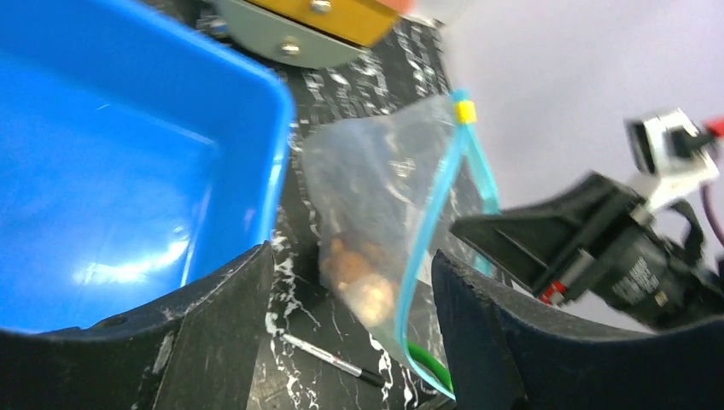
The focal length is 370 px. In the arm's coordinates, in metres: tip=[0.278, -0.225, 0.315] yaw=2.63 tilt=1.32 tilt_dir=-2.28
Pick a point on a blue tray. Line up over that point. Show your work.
Blue tray: at (147, 115)
Spot straight below the gripper: (175, 313)
Error right in the picture ≈ -0.068 m
Error up in the picture ≈ 0.209 m
Picture right, in the arm's axes = (cos(yaw), sin(yaw)) = (cos(2.63), sin(2.63)) = (-0.872, 0.490)
Picture up, in the arm's axes = (-sin(yaw), cos(yaw)) = (-0.490, -0.872)
Move = error right * picture right + error up * picture up = -0.068 * (-0.872, 0.490) + 0.209 * (-0.490, -0.872) = (-0.043, -0.216) m
Goal = tip + move = (0.278, -0.225) + (-0.043, -0.216) = (0.235, -0.441) m
Length of the move = sqrt((-0.043)^2 + (-0.216)^2) = 0.220 m
Lined up already (within 0.02 m)? 0.220 >= 0.02, so no
